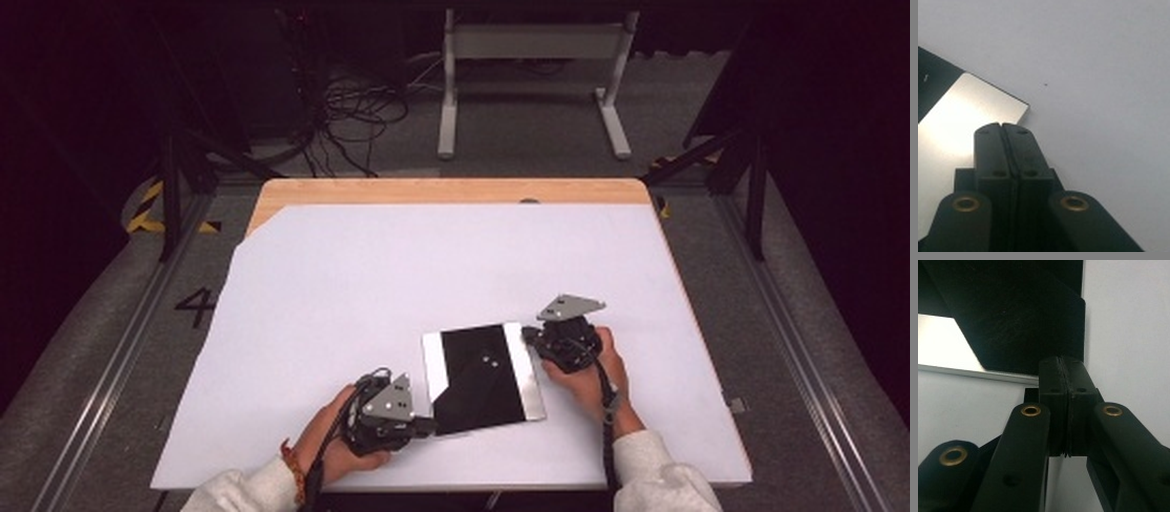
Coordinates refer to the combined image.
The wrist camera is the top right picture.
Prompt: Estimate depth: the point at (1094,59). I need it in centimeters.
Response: 14.9

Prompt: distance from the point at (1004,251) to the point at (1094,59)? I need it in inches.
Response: 3.8

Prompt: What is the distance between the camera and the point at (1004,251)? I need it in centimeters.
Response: 7.8

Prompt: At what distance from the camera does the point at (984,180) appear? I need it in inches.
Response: 2.9

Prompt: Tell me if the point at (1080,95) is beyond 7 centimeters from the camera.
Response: Yes

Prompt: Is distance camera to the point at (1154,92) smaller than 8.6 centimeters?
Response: No

